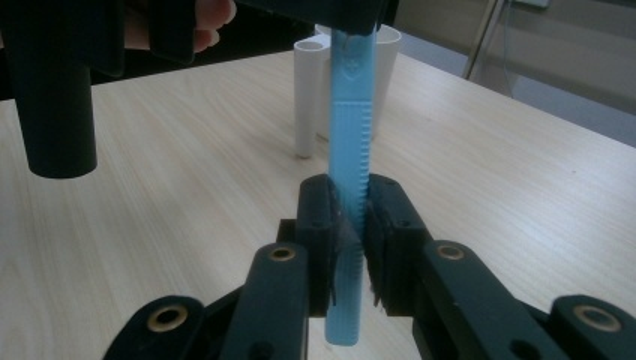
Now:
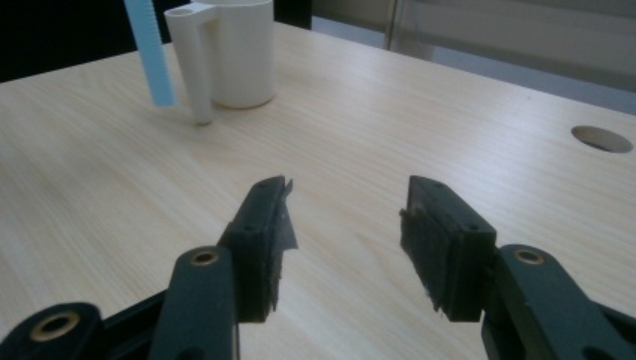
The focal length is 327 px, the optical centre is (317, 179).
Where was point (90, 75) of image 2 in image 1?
[193, 83]
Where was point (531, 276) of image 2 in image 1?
on the gripper
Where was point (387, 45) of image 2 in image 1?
[469, 70]
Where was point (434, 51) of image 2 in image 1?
[517, 81]
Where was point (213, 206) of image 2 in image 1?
hidden
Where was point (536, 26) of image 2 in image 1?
out of view
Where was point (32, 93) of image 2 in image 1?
[141, 96]
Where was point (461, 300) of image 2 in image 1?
on the gripper
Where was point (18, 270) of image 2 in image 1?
[123, 304]
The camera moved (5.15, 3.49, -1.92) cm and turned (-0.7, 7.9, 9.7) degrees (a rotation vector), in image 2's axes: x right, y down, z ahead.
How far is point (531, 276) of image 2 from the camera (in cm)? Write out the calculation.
Same point in image 1: it moves with the camera, so can't triangulate
Depth ≈ 6.0 cm
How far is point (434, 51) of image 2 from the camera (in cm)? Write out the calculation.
Same point in image 1: (517, 81)
Lens distortion: small
Without the rotation = (517, 81) rotated by (0.7, -7.9, -9.7) degrees = (442, 57)
Parallax in x = 442 − 434 = 8 px, too small to triangulate
Depth ≈ 156.4 cm
